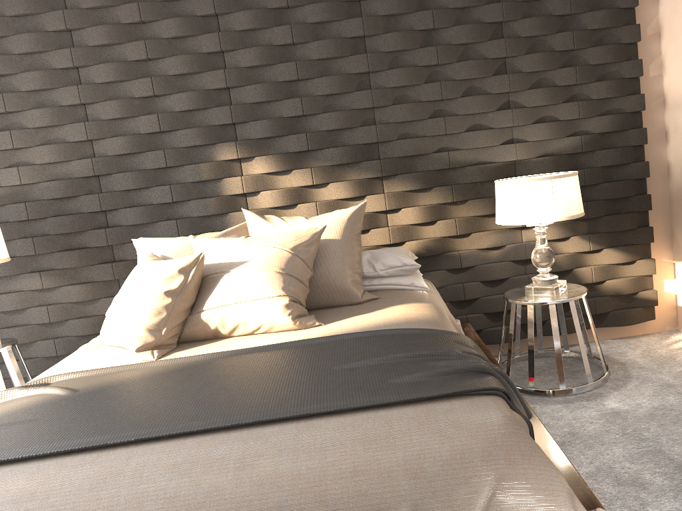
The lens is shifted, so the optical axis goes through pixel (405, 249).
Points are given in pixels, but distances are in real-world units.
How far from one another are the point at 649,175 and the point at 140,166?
2.98m

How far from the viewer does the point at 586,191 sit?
3552 millimetres

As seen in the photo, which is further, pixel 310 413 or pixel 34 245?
pixel 34 245

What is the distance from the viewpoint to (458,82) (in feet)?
11.1

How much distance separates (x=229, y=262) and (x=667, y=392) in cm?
215

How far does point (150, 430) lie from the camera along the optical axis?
1.57 meters

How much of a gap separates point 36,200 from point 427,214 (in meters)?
2.22

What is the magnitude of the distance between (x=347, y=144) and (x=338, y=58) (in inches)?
19.0

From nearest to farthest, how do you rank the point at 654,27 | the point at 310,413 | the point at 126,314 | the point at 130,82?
the point at 310,413
the point at 126,314
the point at 130,82
the point at 654,27

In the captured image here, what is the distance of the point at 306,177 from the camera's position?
338 cm

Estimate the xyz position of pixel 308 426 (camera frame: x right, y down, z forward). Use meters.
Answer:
(-0.26, 0.46, 1.54)

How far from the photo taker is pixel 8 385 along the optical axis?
3408 millimetres

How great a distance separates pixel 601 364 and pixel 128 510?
8.56 ft

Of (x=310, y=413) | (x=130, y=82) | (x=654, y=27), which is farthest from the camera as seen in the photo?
(x=654, y=27)

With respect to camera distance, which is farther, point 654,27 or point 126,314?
point 654,27

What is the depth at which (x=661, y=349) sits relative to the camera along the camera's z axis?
344 centimetres

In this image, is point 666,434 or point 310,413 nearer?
point 310,413

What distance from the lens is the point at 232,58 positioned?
3.29 metres

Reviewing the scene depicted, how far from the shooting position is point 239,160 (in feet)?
11.1

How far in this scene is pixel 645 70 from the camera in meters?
3.54

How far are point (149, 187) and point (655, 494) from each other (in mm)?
2919

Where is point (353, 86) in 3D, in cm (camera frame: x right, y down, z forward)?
(-30, -93, 335)

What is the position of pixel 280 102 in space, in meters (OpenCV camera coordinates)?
(-0.71, -0.84, 3.33)
